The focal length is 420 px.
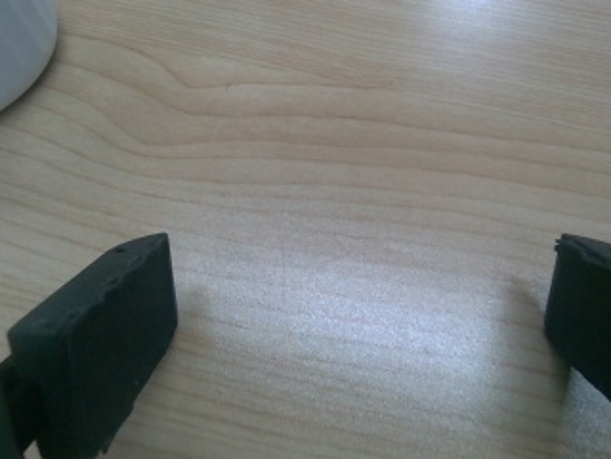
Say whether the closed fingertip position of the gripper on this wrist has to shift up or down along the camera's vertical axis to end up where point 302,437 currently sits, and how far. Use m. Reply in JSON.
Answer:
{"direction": "down", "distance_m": 0.038}

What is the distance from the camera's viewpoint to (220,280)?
107mm

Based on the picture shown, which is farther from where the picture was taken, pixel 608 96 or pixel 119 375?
pixel 608 96

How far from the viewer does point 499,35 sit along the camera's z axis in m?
0.145

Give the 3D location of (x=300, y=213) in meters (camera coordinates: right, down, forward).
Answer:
(-0.001, -0.004, 0.115)

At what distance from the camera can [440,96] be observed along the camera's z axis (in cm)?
13.3

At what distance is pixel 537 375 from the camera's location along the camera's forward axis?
0.093 m

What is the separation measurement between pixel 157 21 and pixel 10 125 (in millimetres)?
61

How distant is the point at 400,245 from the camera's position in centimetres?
10.9

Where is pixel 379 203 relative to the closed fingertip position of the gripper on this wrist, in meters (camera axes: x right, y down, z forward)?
(0.007, -0.014, 0.003)

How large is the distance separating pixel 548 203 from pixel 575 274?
1.73 inches

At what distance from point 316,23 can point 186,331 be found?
0.379 ft

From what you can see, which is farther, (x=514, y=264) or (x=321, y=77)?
(x=321, y=77)

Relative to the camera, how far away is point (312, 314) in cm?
10.2

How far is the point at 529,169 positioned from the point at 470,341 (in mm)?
56

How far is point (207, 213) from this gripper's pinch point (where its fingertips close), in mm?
42

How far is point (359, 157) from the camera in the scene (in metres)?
0.123

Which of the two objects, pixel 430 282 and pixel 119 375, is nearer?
pixel 119 375

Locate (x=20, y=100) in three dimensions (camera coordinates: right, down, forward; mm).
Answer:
(-93, -42, 138)

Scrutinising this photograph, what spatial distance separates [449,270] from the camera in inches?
4.15

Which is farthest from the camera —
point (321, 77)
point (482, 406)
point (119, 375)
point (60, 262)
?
point (321, 77)

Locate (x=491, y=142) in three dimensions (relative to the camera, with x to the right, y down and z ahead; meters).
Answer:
(0.057, -0.026, 0.123)

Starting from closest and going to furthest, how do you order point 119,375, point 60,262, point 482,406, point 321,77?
point 119,375 → point 482,406 → point 60,262 → point 321,77

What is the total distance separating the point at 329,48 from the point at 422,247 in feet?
0.262

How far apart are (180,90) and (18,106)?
5.2cm

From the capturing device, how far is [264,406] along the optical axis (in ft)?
0.304

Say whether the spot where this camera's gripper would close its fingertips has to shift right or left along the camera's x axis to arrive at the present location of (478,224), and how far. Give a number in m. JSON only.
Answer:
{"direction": "right", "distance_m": 0.033}
